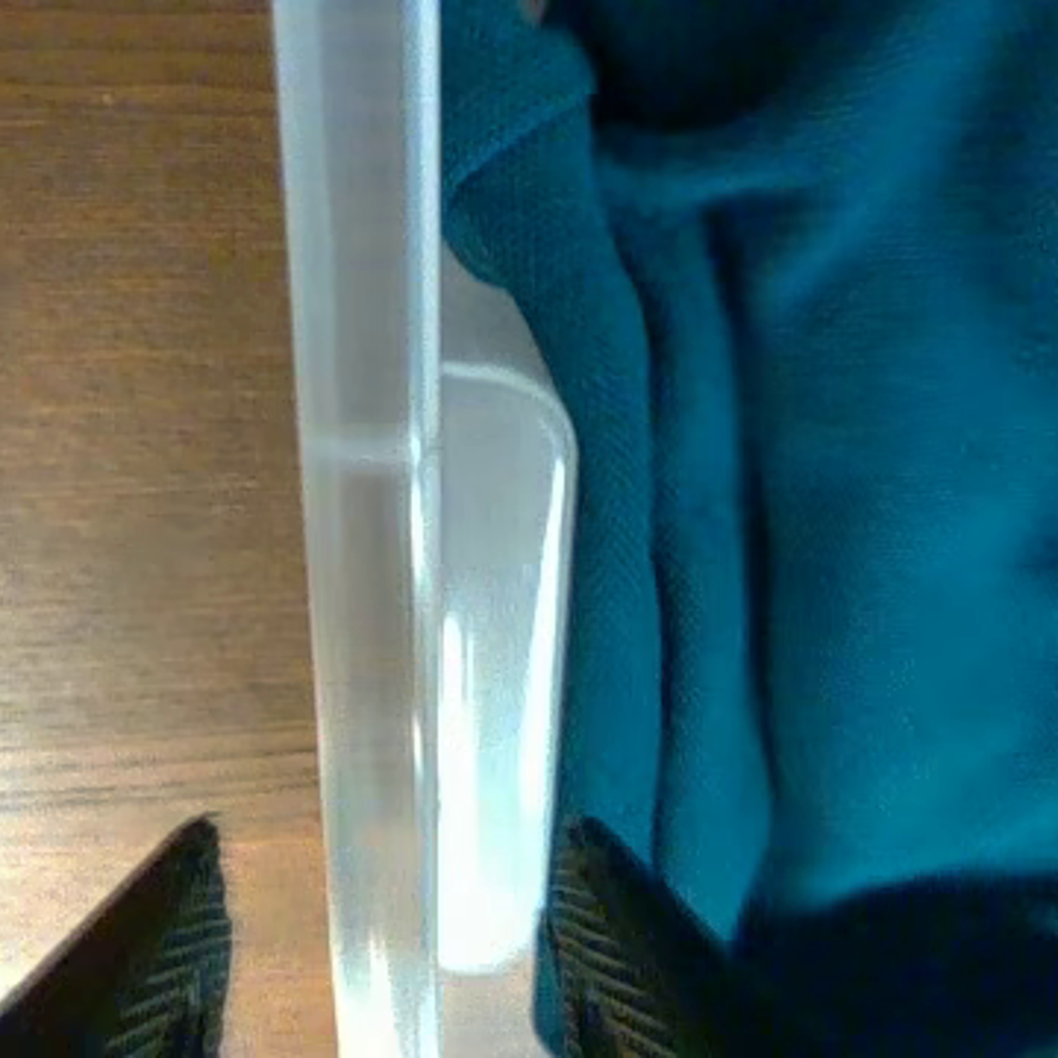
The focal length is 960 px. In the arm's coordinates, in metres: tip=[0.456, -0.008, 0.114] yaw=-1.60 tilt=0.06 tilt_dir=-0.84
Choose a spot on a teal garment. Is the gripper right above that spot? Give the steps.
Teal garment: at (909, 245)
Where the gripper would land: (373, 461)
Error right in the picture ≈ 0.106 m
Error up in the picture ≈ 0.046 m
Picture right, in the arm's axes = (cos(yaw), sin(yaw)) = (cos(-1.60), sin(-1.60)) = (-0.029, -1.000)
Picture up, in the arm's axes = (-sin(yaw), cos(yaw)) = (1.000, -0.029)
Move = error right × picture right + error up × picture up = 0.106 × (-0.029, -1.000) + 0.046 × (1.000, -0.029) = (0.043, -0.107) m
Target = tip + move = (0.456, -0.008) + (0.043, -0.107) = (0.499, -0.115) m
Length of the move = √(0.043² + (-0.107)²) = 0.115 m
Lined up (within 0.02 m)? 0.115 ≥ 0.02, so no
